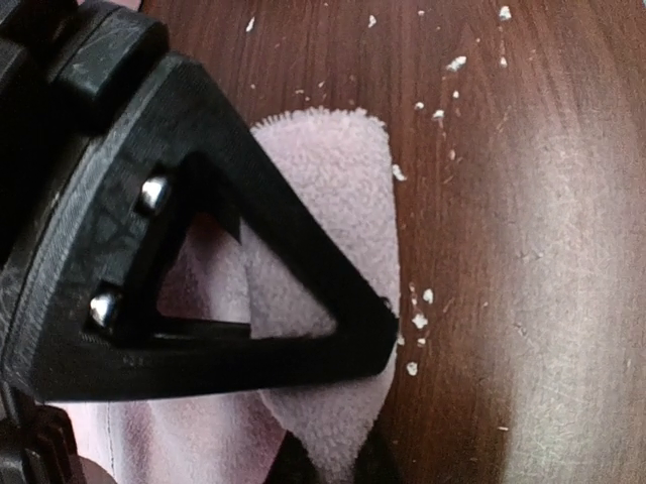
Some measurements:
(1) How far from the camera would you say pixel (356, 176) is?
Solution: About 105 millimeters
(2) How far away does pixel (584, 390) sit from the point where this was shot?
Solution: About 78 millimeters
(3) I want to know how far pixel (451, 251) is from the camera.
Solution: About 98 millimeters
(4) Pixel (106, 291) closer than 20 millimeters to the lens?
Solution: Nope
